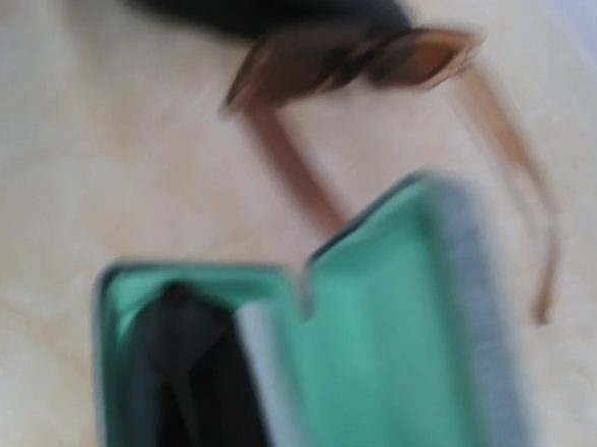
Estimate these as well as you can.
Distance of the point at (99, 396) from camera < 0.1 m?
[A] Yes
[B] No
B

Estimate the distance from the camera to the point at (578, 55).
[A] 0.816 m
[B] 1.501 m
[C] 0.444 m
C

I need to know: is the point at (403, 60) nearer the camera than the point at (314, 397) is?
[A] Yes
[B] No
B

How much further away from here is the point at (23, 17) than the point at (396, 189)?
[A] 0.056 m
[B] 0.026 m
A

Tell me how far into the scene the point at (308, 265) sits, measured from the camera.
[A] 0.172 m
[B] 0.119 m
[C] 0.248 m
A

